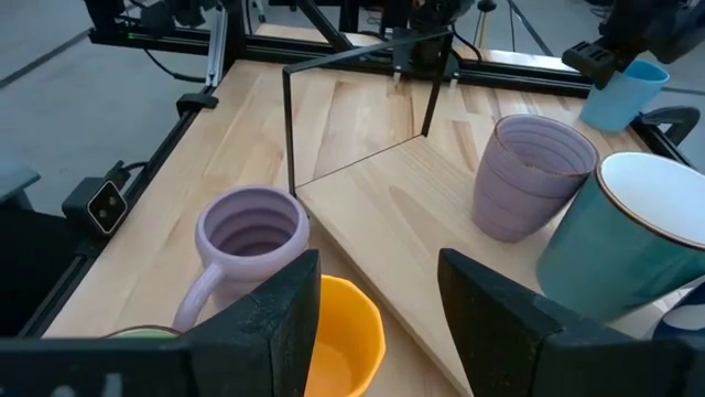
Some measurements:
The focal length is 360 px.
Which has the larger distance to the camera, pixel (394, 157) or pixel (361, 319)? pixel (394, 157)
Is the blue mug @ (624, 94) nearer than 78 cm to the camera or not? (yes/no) yes
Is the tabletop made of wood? Yes, it looks wooden.
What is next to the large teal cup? A ridged purple cup is next to the large teal cup.
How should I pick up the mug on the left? Grip its handle or rim gently.
